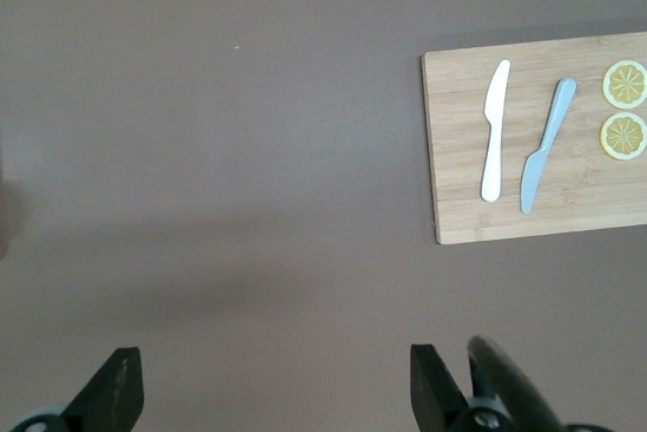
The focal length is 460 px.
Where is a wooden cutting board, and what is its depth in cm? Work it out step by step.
Position in the image: (589, 190)
Edges: (549, 40), (567, 231)
Span in the image = √((567 - 549)² + (231 - 40)²) = 192 px
Actual span ≈ 23.7 cm
Depth = focal length · actual span / span in the image = 460 · 23.7 / 192 = 56.8 cm
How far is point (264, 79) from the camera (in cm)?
56.8
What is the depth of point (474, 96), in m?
0.558
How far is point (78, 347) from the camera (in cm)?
58.1
